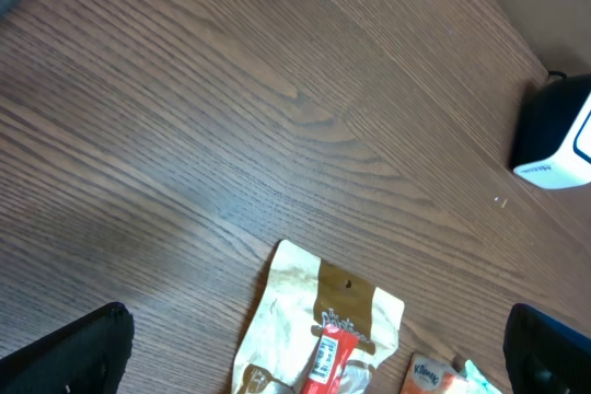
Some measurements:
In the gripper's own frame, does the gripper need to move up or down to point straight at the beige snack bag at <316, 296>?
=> Down.
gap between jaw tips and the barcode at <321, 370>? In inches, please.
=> 7.8 in.
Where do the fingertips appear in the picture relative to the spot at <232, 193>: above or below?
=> Below.
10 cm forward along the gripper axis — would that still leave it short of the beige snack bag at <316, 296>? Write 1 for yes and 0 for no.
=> 1
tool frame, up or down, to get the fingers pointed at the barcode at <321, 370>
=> Down.
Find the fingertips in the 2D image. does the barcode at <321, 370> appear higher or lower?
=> Lower.
